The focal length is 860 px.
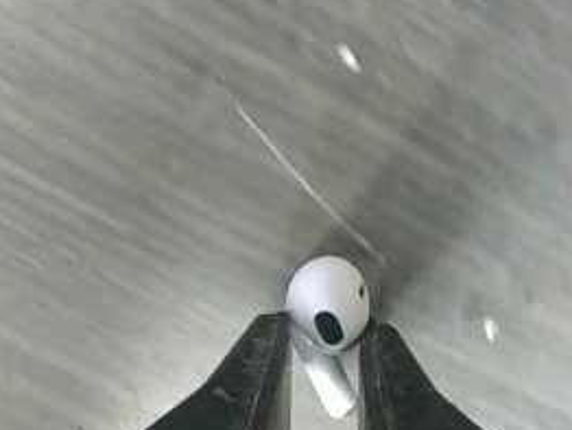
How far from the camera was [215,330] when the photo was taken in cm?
16.0

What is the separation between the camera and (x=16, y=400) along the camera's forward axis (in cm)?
17.6

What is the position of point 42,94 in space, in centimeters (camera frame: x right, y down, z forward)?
(-3.9, -1.9, 14.1)

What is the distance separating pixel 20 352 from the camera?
0.169m

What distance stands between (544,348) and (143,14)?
89mm

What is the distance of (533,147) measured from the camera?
13.2 centimetres

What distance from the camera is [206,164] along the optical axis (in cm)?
14.3

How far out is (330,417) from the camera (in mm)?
166

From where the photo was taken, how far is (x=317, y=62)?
0.131 m

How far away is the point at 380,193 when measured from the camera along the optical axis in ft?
0.461

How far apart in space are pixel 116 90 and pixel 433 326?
68 millimetres

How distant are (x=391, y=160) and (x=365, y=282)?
0.079 feet

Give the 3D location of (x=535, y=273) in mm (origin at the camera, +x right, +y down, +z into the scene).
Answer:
(43, 10, 143)

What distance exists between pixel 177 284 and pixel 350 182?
0.038 m

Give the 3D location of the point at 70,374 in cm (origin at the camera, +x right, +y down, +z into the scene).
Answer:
(-4.2, 3.2, 17.0)

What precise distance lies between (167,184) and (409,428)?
0.069m

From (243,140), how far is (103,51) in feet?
0.085

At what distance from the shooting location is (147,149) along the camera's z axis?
143 mm
